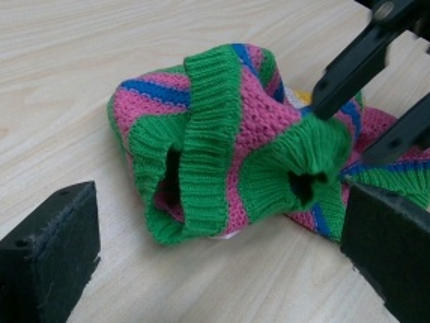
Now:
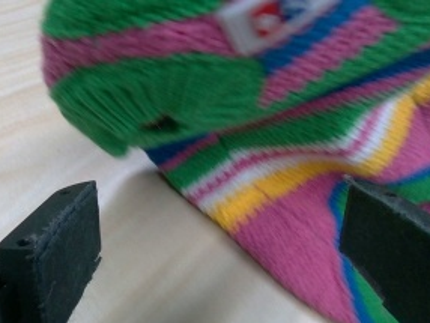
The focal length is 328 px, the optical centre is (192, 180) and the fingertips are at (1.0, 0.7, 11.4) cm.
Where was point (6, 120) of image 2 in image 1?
[41, 66]
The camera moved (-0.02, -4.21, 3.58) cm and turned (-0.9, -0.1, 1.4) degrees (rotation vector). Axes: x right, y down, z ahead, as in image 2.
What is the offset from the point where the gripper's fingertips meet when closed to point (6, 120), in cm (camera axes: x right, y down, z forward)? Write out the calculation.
Match in image 1: (41, 66)
Lens distortion: small
With the camera's turn undone = (41, 66) rotated by (0.9, 0.1, -1.4) degrees = (38, 64)
Shift in y = 64 − 120 = -56 px
Pixels from centre = 64 − 180 = -116 px
Depth = (focal length × move down − pixels from centre × move ahead) ÷ shift = (328 × (-4.21) − (-116) × 3.58) ÷ (-56) = (-1380.88 − (-415.28)) ÷ (-56) = -965.6 ÷ (-56) = 17.2 cm
Right of the camera ≈ -9.9 cm
Down from the camera ≈ -3.2 cm
From the fingertips = (right, down, depth) − fingertips = (-9.9, -3.2, 17.2) − (1.0, 0.7, 11.4) = (-10.9, -3.9, 5.8) cm
If I closed now, would that point be between the fingertips? no
